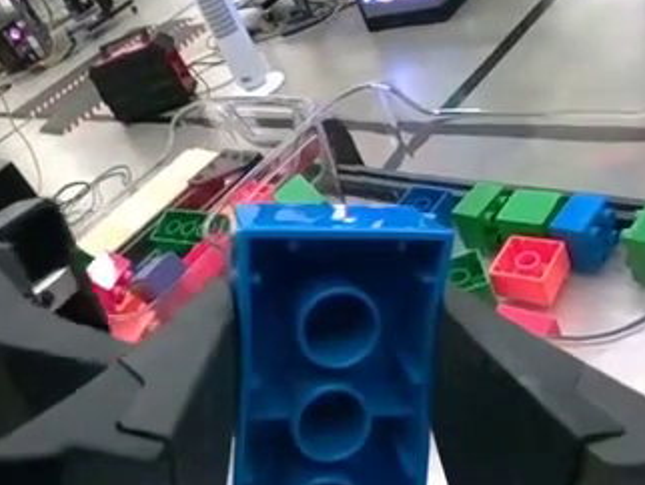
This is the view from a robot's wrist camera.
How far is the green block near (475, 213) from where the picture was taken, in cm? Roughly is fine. About 41 centimeters.
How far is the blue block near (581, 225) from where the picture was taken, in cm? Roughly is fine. About 35 centimeters.
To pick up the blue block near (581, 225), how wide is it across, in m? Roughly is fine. roughly 0.03 meters
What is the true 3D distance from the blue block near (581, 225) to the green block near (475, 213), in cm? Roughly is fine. Roughly 7 centimeters.
